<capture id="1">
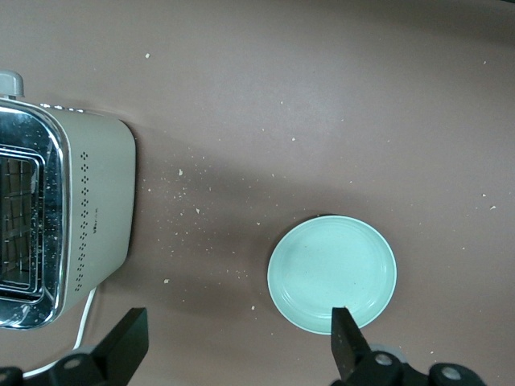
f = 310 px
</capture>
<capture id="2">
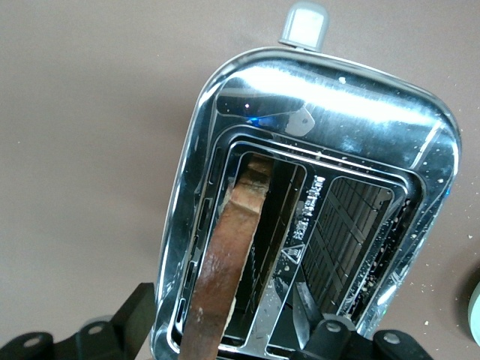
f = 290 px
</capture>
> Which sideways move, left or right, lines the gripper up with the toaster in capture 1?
left
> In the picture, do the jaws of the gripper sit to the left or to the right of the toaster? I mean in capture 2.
left
